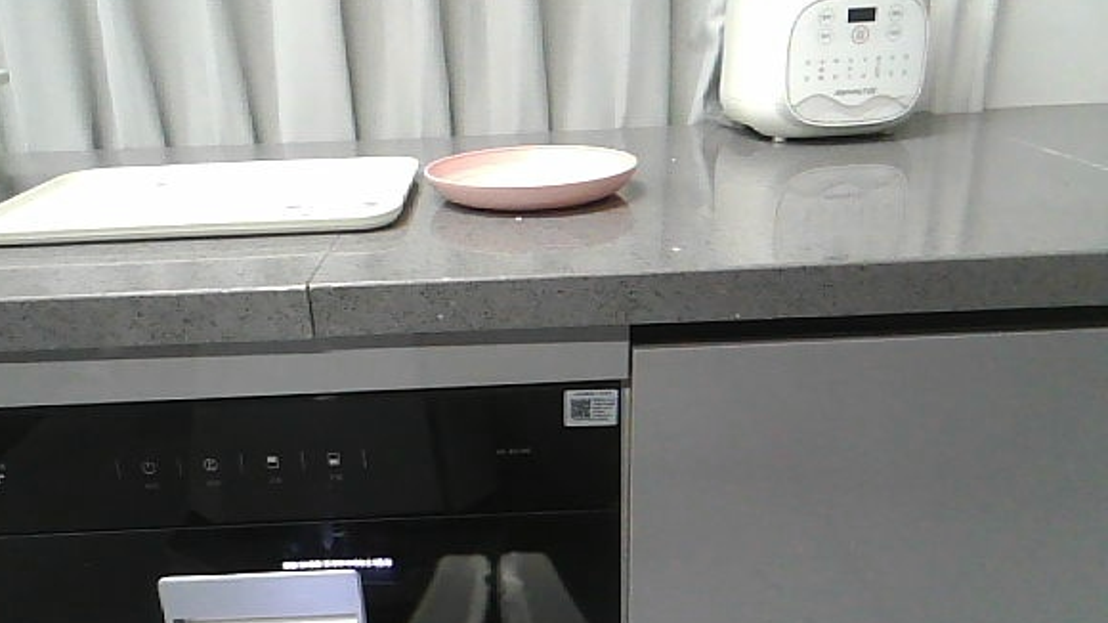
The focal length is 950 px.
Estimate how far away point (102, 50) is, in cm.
123.6
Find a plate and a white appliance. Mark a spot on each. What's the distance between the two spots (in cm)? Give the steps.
Plate: pixel (516, 169), depth ≈ 95.9 cm
White appliance: pixel (826, 37), depth ≈ 100.0 cm
Offset in the image plane ≈ 35.6 cm
Depth offset = 100.0 - 95.9 = 4.1 cm
Distance = sqrt(offset in the image plane^2 + depth offset^2) = sqrt(35.6^2 + 4.1^2) = 35.8 cm
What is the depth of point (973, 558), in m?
0.765
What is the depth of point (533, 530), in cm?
76.5
